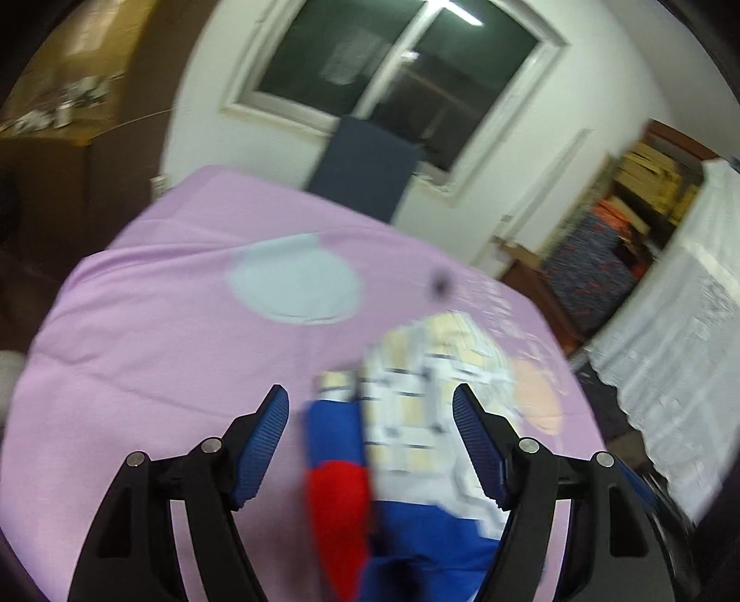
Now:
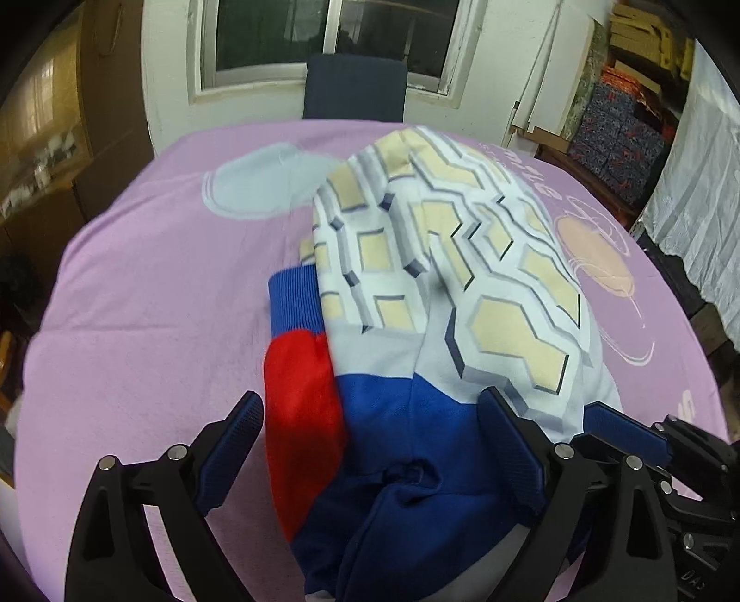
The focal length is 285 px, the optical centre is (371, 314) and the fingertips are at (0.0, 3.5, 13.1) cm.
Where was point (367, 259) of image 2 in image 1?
[404, 415]
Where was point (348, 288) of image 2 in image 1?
[390, 439]
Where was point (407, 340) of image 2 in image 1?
[427, 478]
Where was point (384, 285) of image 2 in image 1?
[414, 437]
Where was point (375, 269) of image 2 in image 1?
[408, 424]
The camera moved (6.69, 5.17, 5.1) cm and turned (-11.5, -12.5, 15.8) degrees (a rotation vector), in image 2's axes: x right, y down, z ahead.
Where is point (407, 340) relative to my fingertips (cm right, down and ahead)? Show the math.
Same point in image 1: (427, 478)
Lens distortion: too large to triangulate
Depth ≈ 11.5 cm
Right of the camera = (x - centre x) * depth / focal length = (407 - 371) * 11.5 / 285 = 1.5 cm
Down from the camera = (y - centre y) * depth / focal length = (340 - 314) * 11.5 / 285 = 1.0 cm
Offset = (right, down, depth) - fingertips = (1.5, 1.0, 11.5) - (0.0, 3.5, 13.1) = (1.5, -2.5, -1.6) cm
Is that point where the fingertips would close? no
